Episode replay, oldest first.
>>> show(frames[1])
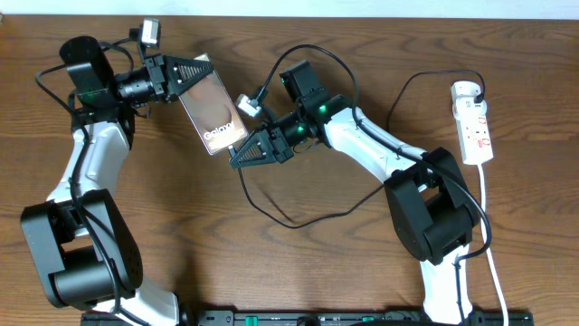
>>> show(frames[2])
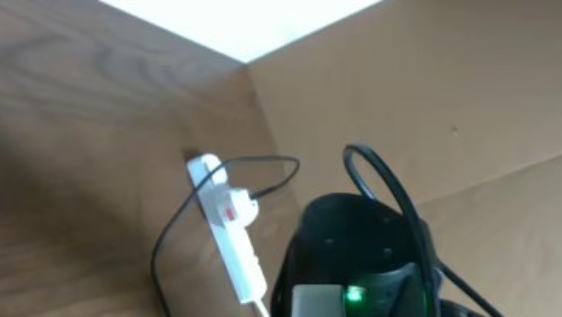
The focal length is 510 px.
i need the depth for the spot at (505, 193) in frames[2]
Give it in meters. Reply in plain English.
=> Roughly 0.952m from the viewpoint.
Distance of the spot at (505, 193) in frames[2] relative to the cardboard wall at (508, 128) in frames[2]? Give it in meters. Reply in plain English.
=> Looks like 0.127m.
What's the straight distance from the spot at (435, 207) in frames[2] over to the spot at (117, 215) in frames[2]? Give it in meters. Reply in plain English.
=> The distance is about 0.678m.
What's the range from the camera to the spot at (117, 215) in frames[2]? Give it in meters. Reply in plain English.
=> 0.513m from the camera.
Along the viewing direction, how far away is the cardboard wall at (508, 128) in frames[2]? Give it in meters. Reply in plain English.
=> Roughly 0.946m.
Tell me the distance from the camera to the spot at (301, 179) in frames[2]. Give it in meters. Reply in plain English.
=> The spot at (301, 179) in frames[2] sits about 1.089m away.
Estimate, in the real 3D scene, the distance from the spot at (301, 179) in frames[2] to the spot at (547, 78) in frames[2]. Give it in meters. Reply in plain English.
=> Just about 0.521m.
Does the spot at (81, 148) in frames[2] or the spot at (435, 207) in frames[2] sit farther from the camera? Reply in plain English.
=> It would be the spot at (435, 207) in frames[2].
